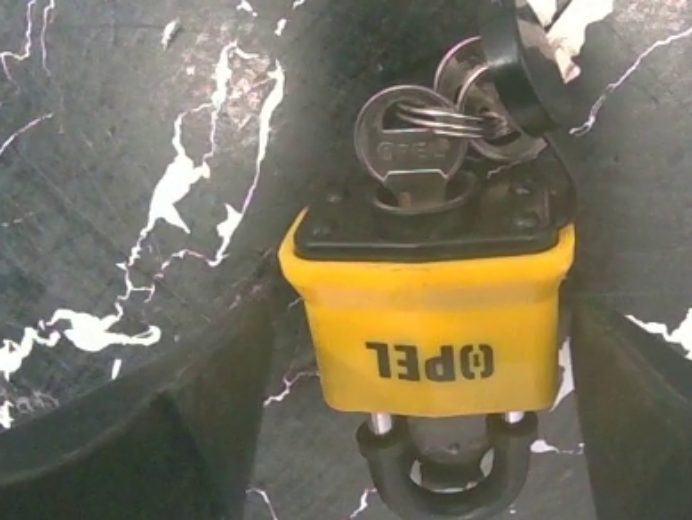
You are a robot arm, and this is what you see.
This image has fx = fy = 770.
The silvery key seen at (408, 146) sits 12.9cm from the camera.
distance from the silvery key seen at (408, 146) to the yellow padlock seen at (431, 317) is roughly 2.9cm
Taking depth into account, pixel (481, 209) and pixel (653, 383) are 4.5cm apart.
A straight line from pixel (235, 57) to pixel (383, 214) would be 4.1cm long.
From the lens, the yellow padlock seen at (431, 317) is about 12.9cm away.
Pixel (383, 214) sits 13.2cm from the camera.
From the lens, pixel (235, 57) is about 14.4cm away.
